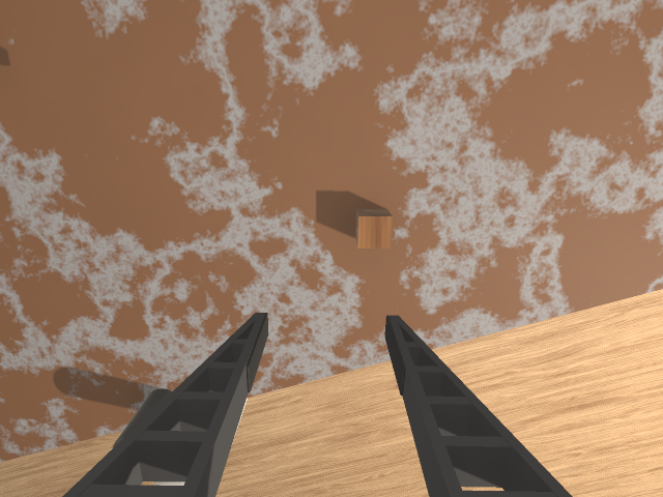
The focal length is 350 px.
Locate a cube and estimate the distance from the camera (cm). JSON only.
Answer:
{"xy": [373, 228], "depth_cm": 31.2}

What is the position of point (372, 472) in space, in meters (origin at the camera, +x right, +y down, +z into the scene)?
(0.178, 0.973, 1.525)

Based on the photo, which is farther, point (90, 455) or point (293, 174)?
point (90, 455)

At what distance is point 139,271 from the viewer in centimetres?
36.0

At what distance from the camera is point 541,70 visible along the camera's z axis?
0.297 m

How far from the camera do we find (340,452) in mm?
1492

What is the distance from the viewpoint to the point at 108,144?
32.1 centimetres

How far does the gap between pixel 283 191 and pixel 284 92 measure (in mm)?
86

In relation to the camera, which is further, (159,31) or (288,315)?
(288,315)

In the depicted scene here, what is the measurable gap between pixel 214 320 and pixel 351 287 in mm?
151

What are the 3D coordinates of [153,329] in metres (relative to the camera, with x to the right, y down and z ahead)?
(-0.193, 0.088, 0.382)

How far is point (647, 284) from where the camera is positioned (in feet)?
1.174

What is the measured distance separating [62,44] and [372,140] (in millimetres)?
274

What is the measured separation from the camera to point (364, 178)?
328 millimetres

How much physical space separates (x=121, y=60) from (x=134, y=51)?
0.014m

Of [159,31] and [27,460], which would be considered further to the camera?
[27,460]

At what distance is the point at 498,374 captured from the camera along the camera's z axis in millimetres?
1355

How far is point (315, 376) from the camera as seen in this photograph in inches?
15.70
